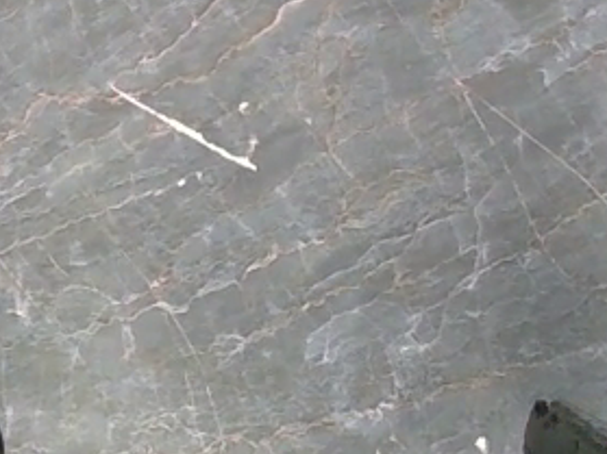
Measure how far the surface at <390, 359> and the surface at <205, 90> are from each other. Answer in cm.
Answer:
12
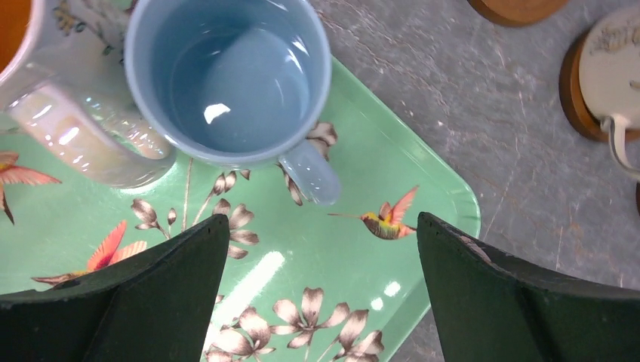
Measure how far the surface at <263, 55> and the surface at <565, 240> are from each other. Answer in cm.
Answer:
31
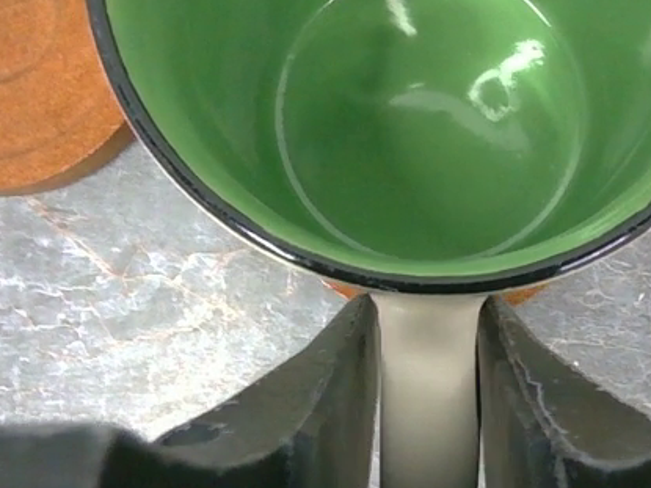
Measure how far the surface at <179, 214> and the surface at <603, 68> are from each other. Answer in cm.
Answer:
14
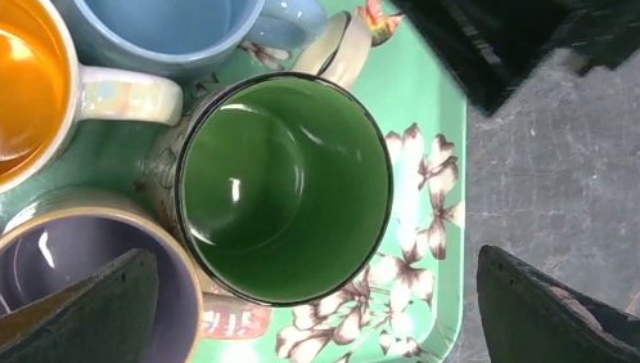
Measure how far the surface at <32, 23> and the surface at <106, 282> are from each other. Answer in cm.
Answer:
19
